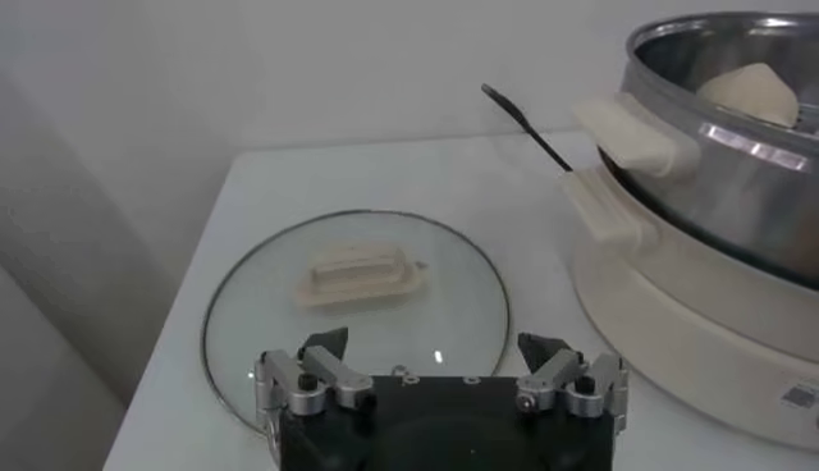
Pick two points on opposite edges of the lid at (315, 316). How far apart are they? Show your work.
True size ≈ 27.8 cm
Endpoints: (201, 343), (497, 273)
Size in pixels = √((497 - 201)² + (343 - 273)²) = 304 px
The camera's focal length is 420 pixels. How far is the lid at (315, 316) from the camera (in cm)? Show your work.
Distance from the camera = focal length · true size / size in pixels = 420 · 27.8 / 304 = 38.4 cm
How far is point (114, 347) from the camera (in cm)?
82.6
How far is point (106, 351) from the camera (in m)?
0.830
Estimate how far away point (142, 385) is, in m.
0.336
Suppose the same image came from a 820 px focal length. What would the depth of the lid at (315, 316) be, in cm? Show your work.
Distance from the camera = focal length · true size / size in pixels = 820 · 27.8 / 304 = 75.0 cm
